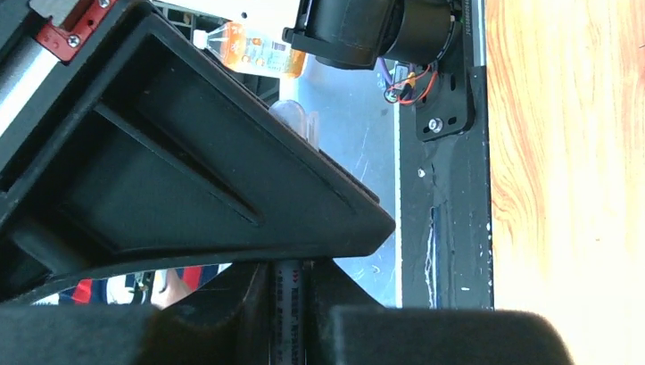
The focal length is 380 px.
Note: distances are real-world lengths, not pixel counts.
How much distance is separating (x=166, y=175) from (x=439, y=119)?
1.010 ft

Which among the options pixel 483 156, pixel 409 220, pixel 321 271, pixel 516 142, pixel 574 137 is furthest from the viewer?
pixel 409 220

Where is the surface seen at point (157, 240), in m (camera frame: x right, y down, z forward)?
(-0.044, 0.016, 0.101)

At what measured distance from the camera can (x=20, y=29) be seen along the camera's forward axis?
7.1 centimetres

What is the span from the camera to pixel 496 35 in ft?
1.05

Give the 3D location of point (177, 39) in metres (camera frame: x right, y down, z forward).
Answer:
(-0.032, -0.032, 0.084)

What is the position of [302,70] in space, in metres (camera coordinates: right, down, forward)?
(-0.037, -0.209, 0.714)

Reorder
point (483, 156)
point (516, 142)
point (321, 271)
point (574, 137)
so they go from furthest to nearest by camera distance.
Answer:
point (483, 156) → point (516, 142) → point (574, 137) → point (321, 271)

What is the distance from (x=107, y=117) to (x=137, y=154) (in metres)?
0.01

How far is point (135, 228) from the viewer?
100 mm

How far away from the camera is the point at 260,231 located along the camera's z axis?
4.07 inches

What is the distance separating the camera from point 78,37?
0.07 metres

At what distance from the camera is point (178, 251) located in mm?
100

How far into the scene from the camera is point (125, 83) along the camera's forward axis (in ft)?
0.28

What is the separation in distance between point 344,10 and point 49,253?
0.866 feet

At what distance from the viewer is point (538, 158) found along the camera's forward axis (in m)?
0.28

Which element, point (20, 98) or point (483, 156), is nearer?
point (20, 98)

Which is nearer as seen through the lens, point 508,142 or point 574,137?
point 574,137

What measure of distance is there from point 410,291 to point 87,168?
1.175ft

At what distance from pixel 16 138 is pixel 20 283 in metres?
0.05

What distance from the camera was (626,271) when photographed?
223 mm

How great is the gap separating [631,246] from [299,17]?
0.27 metres

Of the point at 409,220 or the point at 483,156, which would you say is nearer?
the point at 483,156
